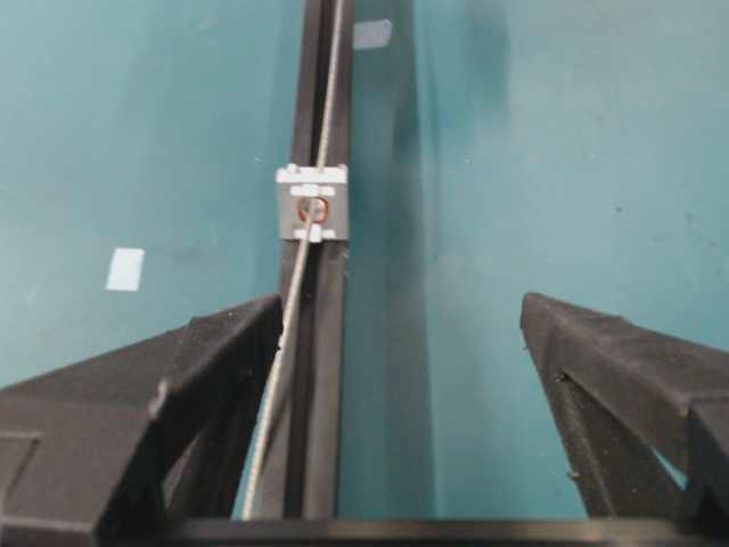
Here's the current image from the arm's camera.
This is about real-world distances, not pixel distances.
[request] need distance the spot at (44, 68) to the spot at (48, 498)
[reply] Around 29.3 cm
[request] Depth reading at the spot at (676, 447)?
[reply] Around 8.6 cm
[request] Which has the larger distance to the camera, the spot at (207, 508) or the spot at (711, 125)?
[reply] The spot at (711, 125)
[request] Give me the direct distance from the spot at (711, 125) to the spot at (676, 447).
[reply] Around 25.6 cm
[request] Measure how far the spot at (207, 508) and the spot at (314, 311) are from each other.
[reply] Around 10.0 cm
